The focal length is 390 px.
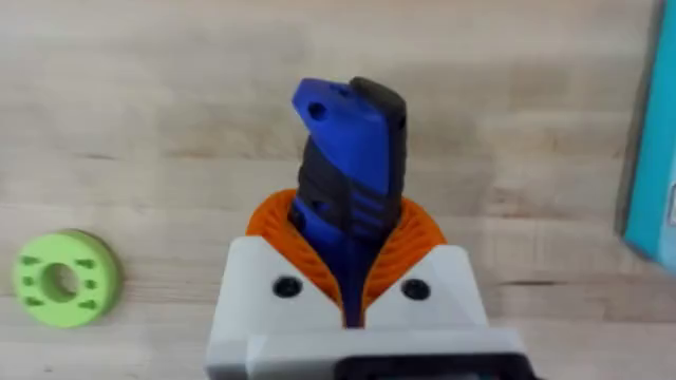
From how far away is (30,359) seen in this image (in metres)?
0.378

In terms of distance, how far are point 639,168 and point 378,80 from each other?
0.773 feet

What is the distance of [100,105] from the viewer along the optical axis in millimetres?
343

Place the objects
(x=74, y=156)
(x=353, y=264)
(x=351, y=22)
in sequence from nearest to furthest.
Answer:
(x=353, y=264)
(x=351, y=22)
(x=74, y=156)

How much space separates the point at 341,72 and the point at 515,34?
15.0 cm

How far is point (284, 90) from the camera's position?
33.7 cm

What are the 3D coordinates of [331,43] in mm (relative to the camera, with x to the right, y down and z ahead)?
(-10, -120, 330)

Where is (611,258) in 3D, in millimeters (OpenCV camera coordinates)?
(242, 67, 348)

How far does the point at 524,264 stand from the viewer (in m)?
0.351

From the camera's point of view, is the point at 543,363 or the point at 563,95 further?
the point at 543,363

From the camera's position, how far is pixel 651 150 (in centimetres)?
32.1

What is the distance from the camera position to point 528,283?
1.159ft

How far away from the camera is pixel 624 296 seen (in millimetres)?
352

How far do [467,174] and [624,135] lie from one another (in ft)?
0.456

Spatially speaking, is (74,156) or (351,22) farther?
(74,156)

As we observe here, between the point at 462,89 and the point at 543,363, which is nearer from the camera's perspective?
the point at 462,89

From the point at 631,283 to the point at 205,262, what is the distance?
391 mm

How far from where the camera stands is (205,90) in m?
0.339

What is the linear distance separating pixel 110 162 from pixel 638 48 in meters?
0.471

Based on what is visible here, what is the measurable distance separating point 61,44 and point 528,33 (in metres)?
0.402

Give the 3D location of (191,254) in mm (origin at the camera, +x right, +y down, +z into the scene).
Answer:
(-141, 66, 361)

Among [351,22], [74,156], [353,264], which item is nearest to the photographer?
[353,264]

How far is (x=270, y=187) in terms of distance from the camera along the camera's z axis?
35.0cm
